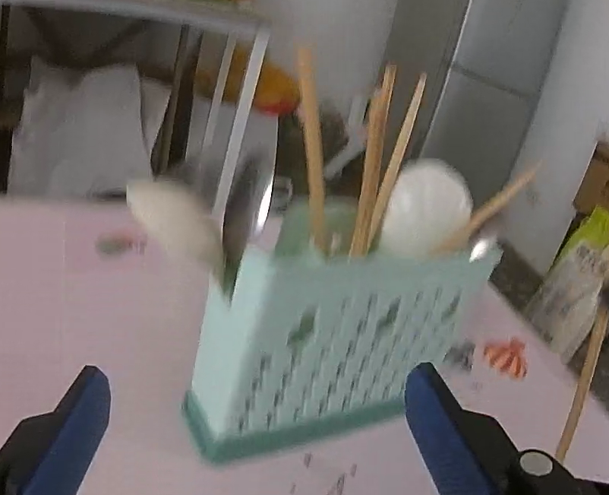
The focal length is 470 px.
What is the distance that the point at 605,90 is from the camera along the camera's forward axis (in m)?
1.739

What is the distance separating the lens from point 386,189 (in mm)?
290

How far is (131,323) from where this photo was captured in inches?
13.33

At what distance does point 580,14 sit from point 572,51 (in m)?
0.206

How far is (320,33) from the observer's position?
220.8 centimetres

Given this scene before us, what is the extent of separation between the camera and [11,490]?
0.197 feet

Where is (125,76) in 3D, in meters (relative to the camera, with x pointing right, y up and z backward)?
(-0.593, 0.583, -1.420)

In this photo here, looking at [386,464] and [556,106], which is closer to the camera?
[386,464]

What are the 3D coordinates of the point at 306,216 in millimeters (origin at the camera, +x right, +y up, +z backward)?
(1, 19, -283)

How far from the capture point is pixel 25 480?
0.062 m

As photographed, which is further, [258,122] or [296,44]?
[296,44]

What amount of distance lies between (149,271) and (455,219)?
0.872ft

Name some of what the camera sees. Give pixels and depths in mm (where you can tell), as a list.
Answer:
- chopstick (590, 355)
- mint utensil basket (333, 347): 252 mm

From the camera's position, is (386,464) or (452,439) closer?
(452,439)

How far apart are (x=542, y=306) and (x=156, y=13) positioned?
145.4 centimetres

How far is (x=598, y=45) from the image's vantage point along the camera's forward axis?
1.744 metres

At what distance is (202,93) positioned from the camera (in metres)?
1.814

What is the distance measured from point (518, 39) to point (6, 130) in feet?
6.912
